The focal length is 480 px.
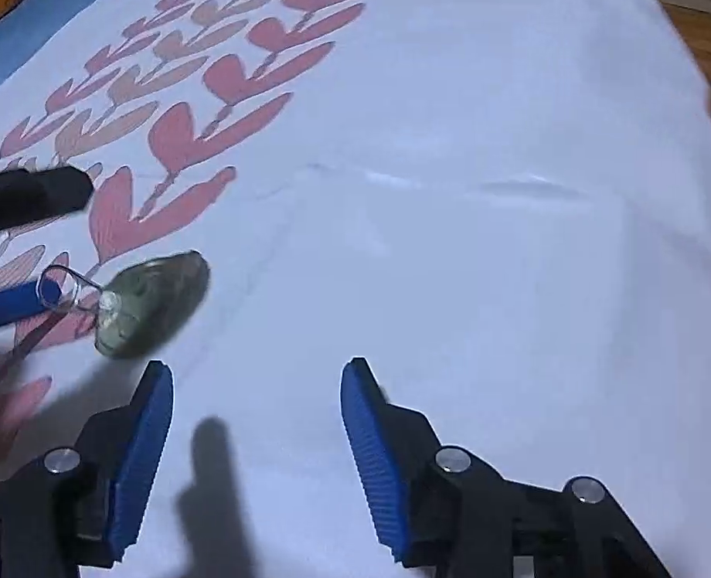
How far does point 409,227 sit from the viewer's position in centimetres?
19.4

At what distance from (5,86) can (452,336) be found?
2.477 feet

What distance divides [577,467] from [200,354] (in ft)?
0.47

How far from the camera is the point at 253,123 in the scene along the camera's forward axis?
0.29 metres

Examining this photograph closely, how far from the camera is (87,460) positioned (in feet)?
0.25

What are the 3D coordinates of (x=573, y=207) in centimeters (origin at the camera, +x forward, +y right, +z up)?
(17.6, 8.9, 3.0)

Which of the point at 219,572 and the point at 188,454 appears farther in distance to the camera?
the point at 188,454

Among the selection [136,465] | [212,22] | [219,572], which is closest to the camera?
[136,465]

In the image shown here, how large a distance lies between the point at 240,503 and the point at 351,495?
3.5 centimetres

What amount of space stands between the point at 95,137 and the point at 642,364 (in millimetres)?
401

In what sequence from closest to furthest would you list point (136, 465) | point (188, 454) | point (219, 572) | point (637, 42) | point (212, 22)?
point (136, 465), point (219, 572), point (188, 454), point (637, 42), point (212, 22)

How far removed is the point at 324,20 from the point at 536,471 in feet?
1.20

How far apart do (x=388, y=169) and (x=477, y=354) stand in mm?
105

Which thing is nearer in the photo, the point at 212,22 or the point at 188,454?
the point at 188,454

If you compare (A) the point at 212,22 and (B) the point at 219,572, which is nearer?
(B) the point at 219,572

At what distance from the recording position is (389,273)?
0.598ft

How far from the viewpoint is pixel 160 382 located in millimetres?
108

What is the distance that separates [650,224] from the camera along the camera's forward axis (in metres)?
0.16

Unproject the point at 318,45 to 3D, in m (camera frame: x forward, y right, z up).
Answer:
(0.329, -0.022, 0.185)

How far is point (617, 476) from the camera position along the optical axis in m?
0.12

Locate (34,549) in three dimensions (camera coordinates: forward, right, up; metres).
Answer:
(0.054, -0.047, -0.043)

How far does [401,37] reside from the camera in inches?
11.87

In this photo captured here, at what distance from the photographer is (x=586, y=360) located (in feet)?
0.46
